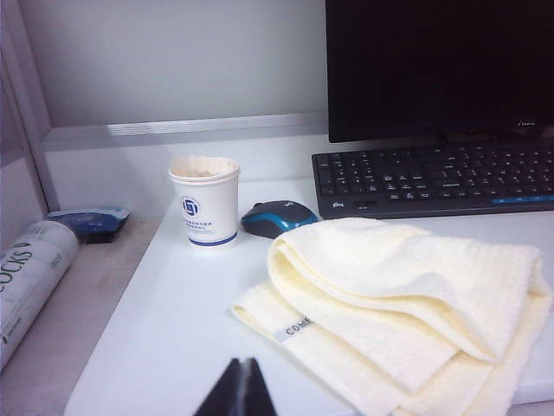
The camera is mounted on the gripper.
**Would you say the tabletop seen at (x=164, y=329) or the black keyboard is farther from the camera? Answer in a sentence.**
In terms of distance to the camera, between the tabletop and the black keyboard the larger belongs to the black keyboard.

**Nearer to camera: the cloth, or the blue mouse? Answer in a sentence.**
Between the cloth and the blue mouse, the one that comes first in depth is the cloth.

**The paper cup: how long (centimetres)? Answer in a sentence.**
In the real world, the longest dimension of the paper cup is about 10.1cm.

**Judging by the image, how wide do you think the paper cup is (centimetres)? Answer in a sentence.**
The paper cup is approximately 5.9cm in width.

